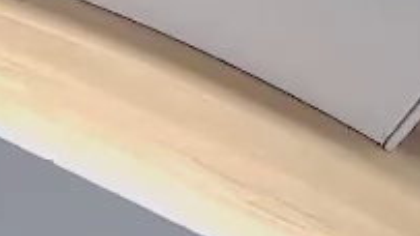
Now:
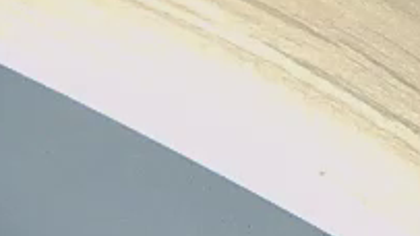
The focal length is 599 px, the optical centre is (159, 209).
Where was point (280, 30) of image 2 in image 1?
[239, 190]
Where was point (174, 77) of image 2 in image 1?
[200, 211]
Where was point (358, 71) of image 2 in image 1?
[270, 204]
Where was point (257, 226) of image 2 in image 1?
out of view
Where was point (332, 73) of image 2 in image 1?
[259, 206]
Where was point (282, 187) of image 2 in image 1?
out of view
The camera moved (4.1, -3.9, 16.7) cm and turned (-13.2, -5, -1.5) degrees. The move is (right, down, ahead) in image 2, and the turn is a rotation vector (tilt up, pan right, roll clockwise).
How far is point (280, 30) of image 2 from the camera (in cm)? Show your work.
Match in image 1: (239, 190)
Lens distortion: too large to triangulate
Depth by eye ~ 10.1 cm
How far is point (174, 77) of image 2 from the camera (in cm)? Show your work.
Match in image 1: (200, 211)
Lens distortion: small
Without the rotation = (200, 211) rotated by (13.2, 5, 1.5) degrees = (257, 72)
Parallax in x = 257 - 174 = 83 px
Pixels from centre = 257 - 159 = 98 px
Depth = (focal length * move right - pixels from centre * move ahead) / parallax = (599 * 4.1 - 98 * 16.7) / 83 = (2455.9 - 1636.6) / 83 = 819.3 / 83 = 9.9 cm
